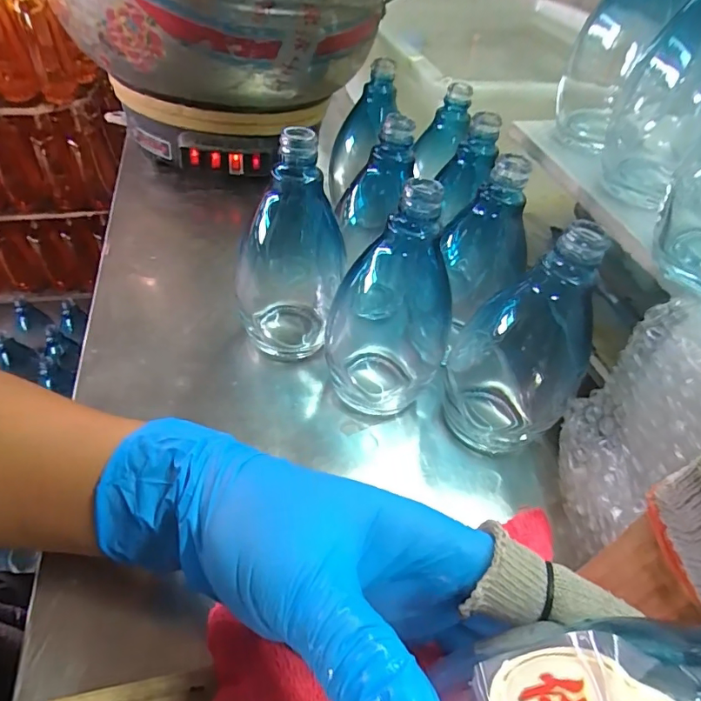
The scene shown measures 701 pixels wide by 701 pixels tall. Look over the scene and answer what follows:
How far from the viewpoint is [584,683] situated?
0.104 meters

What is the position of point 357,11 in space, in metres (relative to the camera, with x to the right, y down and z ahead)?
(0.007, -0.306, 0.438)

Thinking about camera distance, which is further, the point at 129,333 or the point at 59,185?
the point at 59,185

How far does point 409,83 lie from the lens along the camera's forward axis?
455mm

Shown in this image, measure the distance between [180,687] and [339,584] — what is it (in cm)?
9.5

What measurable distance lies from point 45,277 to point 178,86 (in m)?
0.930

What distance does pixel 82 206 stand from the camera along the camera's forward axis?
103.2 centimetres

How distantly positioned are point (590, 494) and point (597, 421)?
4.2cm

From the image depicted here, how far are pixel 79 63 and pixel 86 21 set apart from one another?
799 mm

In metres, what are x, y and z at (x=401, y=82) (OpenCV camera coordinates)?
(0.048, -0.252, 0.455)

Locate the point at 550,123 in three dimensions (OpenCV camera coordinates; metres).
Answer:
(0.163, -0.185, 0.394)

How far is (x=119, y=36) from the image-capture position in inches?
15.30

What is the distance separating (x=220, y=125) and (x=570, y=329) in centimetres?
37.9

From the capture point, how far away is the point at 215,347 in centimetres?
34.3

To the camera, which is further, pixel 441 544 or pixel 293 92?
pixel 293 92

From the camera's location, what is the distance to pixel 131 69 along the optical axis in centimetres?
41.5

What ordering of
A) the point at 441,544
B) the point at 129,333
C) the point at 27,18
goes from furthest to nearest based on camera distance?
the point at 27,18 → the point at 129,333 → the point at 441,544

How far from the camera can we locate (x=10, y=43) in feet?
2.812

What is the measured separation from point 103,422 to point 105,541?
0.050 metres

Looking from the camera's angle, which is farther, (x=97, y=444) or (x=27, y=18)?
(x=27, y=18)

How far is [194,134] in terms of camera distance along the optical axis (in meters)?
0.464

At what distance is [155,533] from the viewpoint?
18.5cm

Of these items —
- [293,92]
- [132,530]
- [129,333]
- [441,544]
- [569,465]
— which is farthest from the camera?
[293,92]
